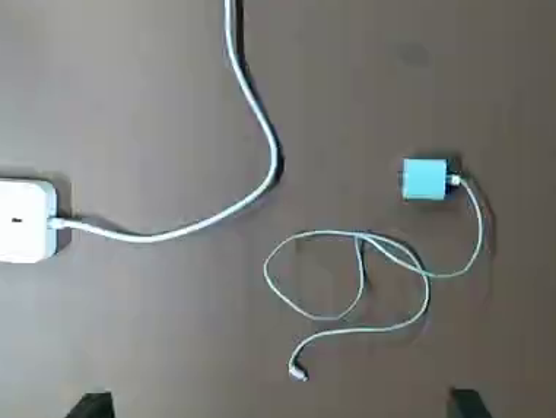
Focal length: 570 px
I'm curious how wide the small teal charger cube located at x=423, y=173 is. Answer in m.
0.047 meters

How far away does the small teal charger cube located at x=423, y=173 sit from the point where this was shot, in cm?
59.0 centimeters

